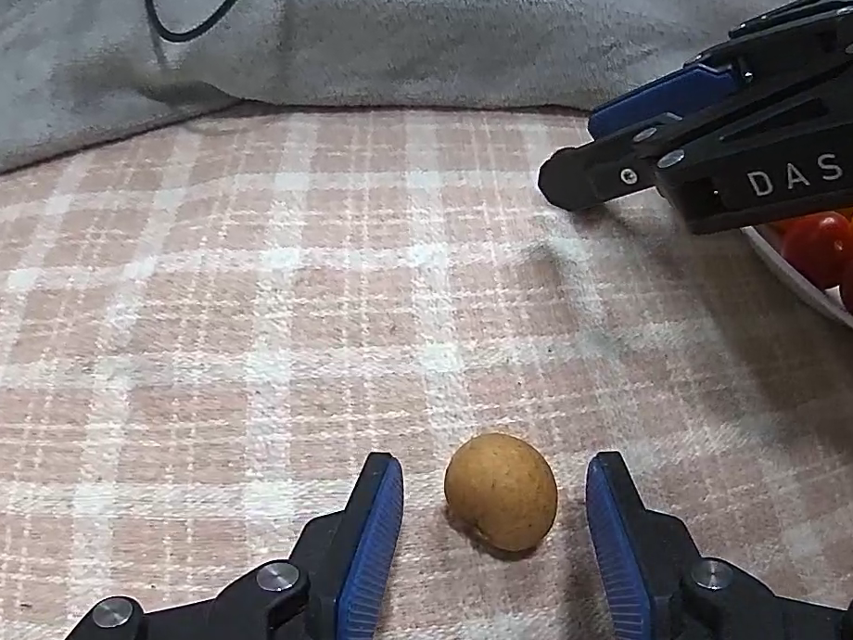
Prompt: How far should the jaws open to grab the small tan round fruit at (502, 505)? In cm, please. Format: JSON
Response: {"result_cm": 2.8}

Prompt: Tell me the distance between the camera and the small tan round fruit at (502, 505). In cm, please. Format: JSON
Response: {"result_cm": 12.0}

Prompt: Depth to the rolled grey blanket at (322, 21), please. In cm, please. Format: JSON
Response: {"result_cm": 19.3}

